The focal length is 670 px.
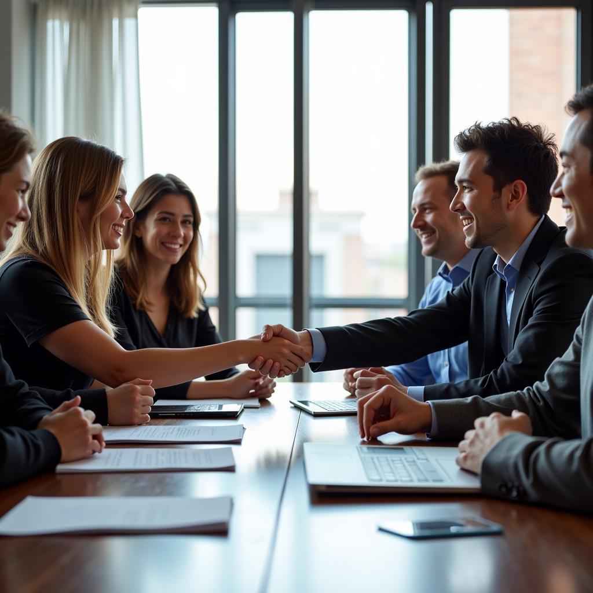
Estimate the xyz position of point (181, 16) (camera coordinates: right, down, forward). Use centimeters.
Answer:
(-75, -182, 433)

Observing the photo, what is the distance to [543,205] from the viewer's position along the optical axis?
2240mm

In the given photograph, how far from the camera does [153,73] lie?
4371mm

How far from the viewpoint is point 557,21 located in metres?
4.28

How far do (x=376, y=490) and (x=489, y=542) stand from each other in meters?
0.26

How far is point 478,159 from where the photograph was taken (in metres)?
2.32

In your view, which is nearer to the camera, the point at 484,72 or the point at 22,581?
the point at 22,581

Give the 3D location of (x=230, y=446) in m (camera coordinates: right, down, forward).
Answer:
(-0.15, 0.33, 1.48)

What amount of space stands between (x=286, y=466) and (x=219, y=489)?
0.70 feet

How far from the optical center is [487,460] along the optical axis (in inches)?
45.3

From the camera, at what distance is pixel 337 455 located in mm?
1357

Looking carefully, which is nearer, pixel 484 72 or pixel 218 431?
pixel 218 431

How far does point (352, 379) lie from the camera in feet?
7.53

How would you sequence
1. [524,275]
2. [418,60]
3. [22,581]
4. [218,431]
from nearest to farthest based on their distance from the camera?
[22,581], [218,431], [524,275], [418,60]

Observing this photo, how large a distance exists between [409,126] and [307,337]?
2.46m

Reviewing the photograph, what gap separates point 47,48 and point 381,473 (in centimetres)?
392

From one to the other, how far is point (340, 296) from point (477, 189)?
7.12 feet

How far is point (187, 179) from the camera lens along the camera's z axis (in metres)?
4.38

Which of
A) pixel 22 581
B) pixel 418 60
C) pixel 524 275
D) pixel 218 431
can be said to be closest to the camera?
pixel 22 581

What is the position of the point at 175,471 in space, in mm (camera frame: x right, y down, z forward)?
(-232, 334, 1278)

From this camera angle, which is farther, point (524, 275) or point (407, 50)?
point (407, 50)

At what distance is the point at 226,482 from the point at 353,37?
12.2ft

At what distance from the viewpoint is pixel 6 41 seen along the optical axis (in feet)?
13.3
